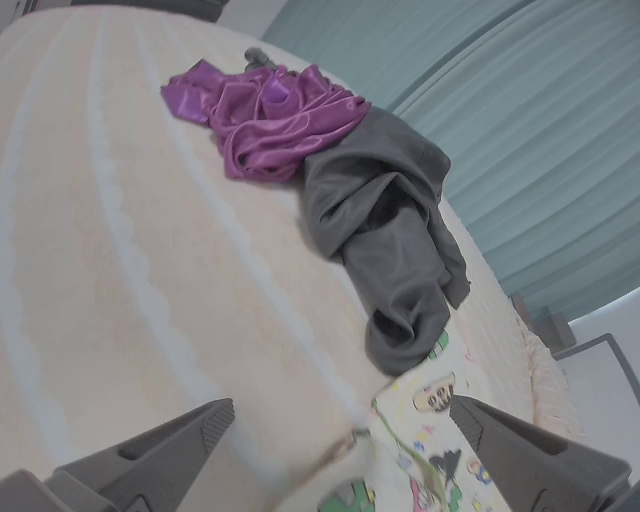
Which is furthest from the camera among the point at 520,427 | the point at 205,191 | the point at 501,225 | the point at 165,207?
the point at 501,225

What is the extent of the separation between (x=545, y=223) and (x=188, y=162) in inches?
62.17

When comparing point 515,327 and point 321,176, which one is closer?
point 321,176

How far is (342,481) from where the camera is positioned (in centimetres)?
9.7

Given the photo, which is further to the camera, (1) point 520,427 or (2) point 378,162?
(2) point 378,162

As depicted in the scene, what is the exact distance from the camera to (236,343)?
0.129 m

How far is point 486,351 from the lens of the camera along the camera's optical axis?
14.49 inches

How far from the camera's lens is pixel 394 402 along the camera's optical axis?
0.158 meters

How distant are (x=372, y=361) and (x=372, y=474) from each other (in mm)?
91

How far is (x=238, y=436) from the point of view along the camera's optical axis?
9.7 centimetres

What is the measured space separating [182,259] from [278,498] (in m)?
0.155

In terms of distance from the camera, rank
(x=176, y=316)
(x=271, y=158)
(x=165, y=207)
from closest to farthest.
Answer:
1. (x=176, y=316)
2. (x=165, y=207)
3. (x=271, y=158)

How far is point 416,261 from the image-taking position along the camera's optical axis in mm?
208

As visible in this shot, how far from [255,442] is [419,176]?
24.8cm

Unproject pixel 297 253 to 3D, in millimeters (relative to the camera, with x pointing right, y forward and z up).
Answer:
(-20, 202, 3)

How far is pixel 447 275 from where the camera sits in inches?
11.96

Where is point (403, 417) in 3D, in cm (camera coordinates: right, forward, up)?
(6.8, 15.5, -13.3)

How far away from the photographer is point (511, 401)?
0.341m

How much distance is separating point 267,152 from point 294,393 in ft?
0.652

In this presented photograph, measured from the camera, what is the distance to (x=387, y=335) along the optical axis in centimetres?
18.7

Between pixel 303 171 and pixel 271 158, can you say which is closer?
pixel 271 158

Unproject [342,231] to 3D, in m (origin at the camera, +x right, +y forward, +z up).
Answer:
(0.018, 0.195, 0.021)

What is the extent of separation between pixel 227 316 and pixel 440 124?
5.018 ft
